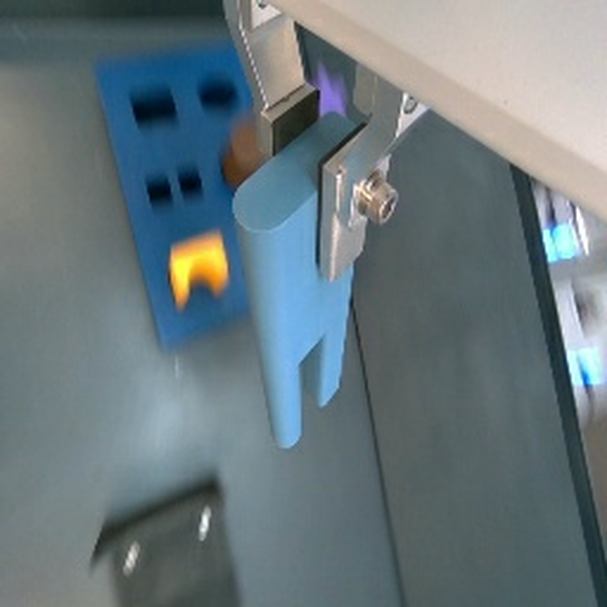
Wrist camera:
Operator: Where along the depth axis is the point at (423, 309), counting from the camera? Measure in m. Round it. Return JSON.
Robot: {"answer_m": 0.45}
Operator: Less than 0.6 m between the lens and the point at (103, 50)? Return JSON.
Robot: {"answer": true}
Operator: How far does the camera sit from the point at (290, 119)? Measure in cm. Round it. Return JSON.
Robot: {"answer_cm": 13}
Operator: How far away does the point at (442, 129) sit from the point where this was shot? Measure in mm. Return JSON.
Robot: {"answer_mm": 434}
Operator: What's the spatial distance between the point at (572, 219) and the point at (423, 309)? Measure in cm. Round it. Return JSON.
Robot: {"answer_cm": 35}
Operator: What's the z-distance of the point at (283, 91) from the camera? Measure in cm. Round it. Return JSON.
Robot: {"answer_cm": 13}
